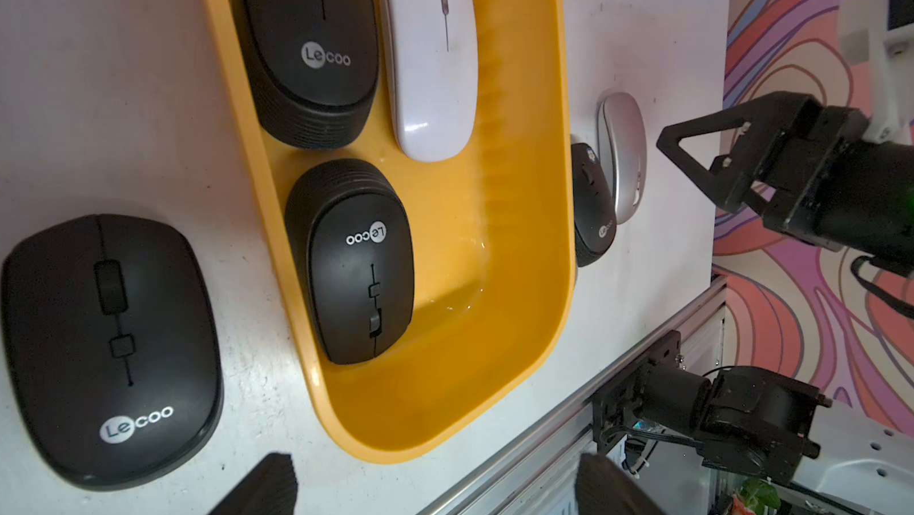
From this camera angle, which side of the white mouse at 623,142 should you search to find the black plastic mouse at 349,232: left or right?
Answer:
Left
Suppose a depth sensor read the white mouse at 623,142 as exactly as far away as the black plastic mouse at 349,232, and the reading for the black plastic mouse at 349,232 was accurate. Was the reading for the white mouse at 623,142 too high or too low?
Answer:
Too low
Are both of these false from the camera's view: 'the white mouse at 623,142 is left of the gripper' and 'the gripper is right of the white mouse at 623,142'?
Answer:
Yes
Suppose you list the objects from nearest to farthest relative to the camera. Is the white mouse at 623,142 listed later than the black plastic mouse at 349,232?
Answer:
Yes
